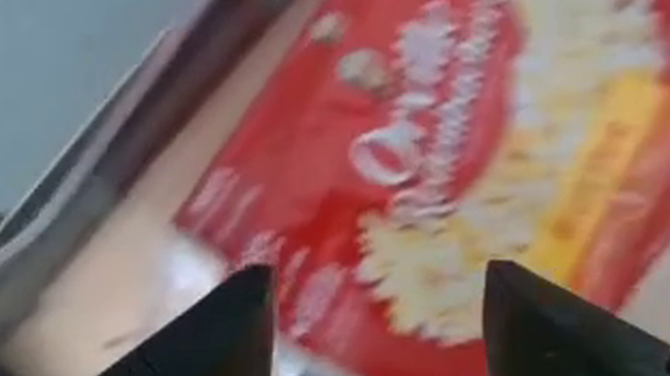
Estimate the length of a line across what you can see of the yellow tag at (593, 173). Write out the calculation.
True span ≈ 1.4 cm
Opposite edges: (574, 163), (620, 187)
Span in pixels = √((620 - 574)² + (187 - 163)²) = 52 px
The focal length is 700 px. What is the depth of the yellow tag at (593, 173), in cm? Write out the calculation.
Depth = focal length · true span / span in pixels = 700 · 1.4 / 52 = 18.8 cm
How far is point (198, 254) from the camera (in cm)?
25.0
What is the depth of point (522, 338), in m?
0.09
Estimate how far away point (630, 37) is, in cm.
19.6
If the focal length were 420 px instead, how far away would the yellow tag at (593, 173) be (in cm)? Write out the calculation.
Depth = focal length · true span / span in pixels = 420 · 1.4 / 52 = 11.3 cm
